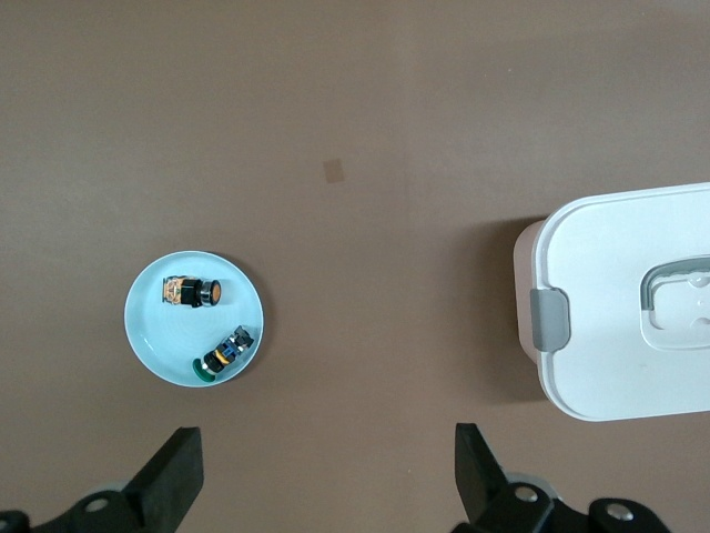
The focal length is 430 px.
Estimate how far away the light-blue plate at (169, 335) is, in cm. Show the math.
Real span ≈ 18.5 cm
Edges: (124, 319), (263, 319)
Span in pixels = 263 - 124 = 139 px
Depth = focal length × real span / span in pixels = 430 × 18.5 / 139 = 57.2 cm
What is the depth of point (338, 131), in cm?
56.1
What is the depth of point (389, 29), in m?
0.548
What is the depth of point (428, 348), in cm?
59.4
